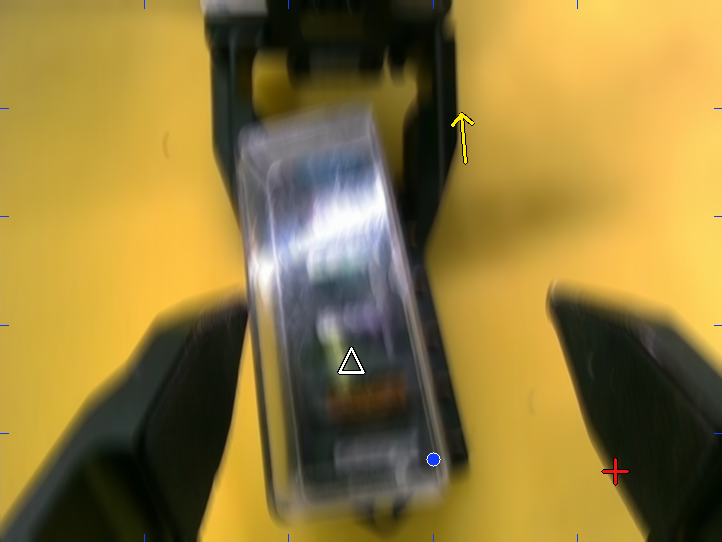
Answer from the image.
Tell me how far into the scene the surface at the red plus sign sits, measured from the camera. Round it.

It's 8 centimetres away.

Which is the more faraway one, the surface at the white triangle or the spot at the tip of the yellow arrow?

It's the spot at the tip of the yellow arrow.

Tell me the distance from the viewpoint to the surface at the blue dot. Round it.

It's about 10 centimetres away.

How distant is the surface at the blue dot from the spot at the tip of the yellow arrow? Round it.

13 centimetres

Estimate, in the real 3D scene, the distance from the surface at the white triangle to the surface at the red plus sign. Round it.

About 6 centimetres.

